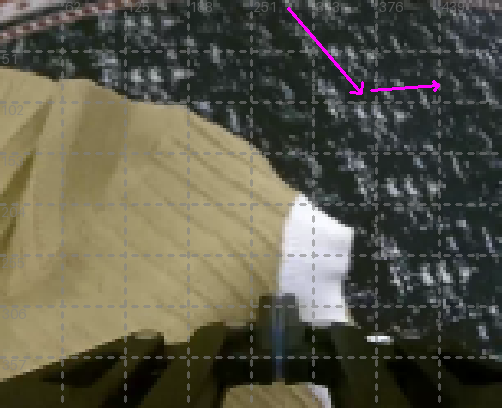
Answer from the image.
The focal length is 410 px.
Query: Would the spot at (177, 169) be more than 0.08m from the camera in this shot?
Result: yes
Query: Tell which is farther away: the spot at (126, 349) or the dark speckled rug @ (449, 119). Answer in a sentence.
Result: Comparing the spot at (126, 349) with the dark speckled rug @ (449, 119), the object at greater depth is the dark speckled rug @ (449, 119).
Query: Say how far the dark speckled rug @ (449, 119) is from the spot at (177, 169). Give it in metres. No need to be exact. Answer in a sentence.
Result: From the dark speckled rug @ (449, 119) to the spot at (177, 169) it is 0.16m.
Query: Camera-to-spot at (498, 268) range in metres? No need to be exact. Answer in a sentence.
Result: The spot at (498, 268) is at a depth of 0.18m.
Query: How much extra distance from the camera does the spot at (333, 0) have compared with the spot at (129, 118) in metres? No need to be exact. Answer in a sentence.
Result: Taking the spot at (129, 118) as the reference, the spot at (333, 0) is farther away by 0.08m.
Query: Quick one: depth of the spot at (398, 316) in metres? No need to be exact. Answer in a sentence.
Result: Relative to the camera, the spot at (398, 316) sits at a depth of 0.16m.
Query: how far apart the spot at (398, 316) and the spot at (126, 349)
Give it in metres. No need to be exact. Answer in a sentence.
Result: The spot at (398, 316) and the spot at (126, 349) are 0.12m apart.
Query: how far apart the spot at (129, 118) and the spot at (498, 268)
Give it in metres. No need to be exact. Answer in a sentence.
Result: The straight-line distance between the spot at (129, 118) and the spot at (498, 268) is 0.19m.
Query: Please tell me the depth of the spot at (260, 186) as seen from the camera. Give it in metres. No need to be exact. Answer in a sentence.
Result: In this image, the depth of the spot at (260, 186) is roughly 0.17m.
